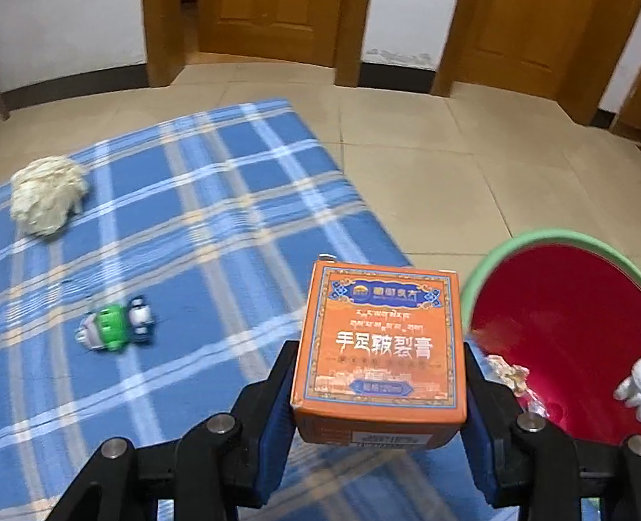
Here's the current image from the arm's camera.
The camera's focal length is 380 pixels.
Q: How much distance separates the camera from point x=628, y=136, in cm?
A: 165.2
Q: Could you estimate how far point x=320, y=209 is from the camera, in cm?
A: 26.8
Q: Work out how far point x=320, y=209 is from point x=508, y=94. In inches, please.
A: 77.6
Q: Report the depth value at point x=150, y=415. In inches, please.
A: 6.7
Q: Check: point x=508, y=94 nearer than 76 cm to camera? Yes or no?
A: No
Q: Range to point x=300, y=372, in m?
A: 0.096
